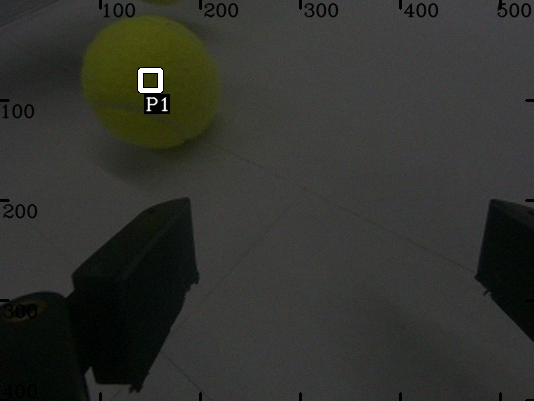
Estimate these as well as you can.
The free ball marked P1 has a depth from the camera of 0.163m.
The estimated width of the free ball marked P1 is 0.063m.
